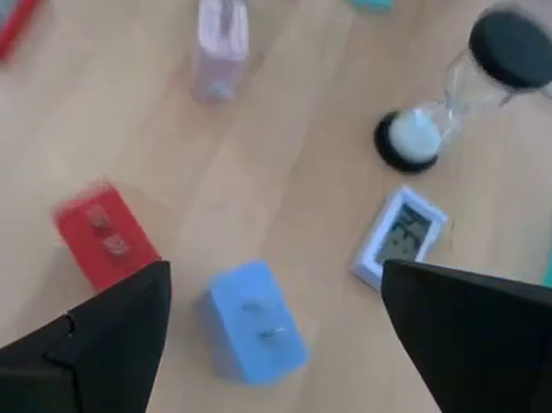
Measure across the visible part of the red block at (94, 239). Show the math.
Real size ≈ 2.8 cm
Edge pixels: (71, 254), (134, 217)
Apparent size = √((134 − 71)² + (254 − 217)²) = 73 px
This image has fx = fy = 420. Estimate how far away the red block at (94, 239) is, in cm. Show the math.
Depth = focal length × real size ÷ apparent size = 420 × 2.8 ÷ 73 = 16.1 cm
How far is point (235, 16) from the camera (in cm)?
23.6
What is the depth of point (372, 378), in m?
0.230
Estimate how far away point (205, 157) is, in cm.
25.2
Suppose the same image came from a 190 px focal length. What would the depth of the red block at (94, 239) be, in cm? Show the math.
Depth = focal length × real size ÷ apparent size = 190 × 2.8 ÷ 73 = 7.3 cm
